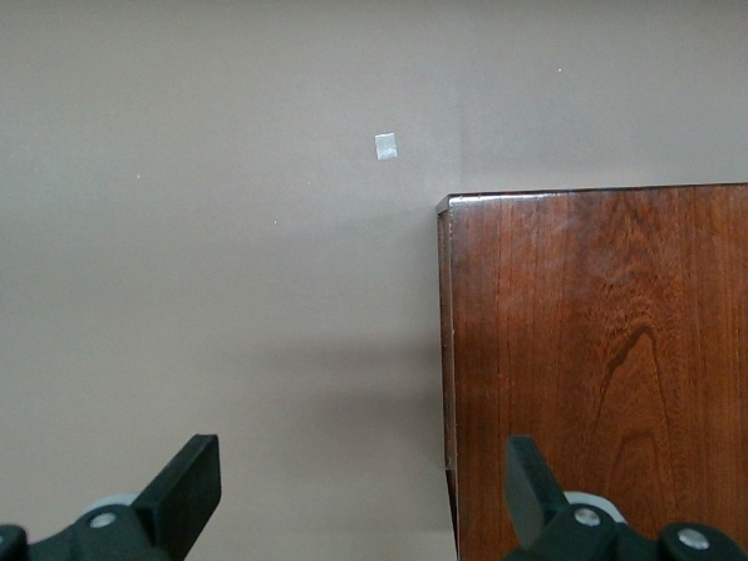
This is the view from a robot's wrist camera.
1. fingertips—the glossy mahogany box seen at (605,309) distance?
29.6 cm
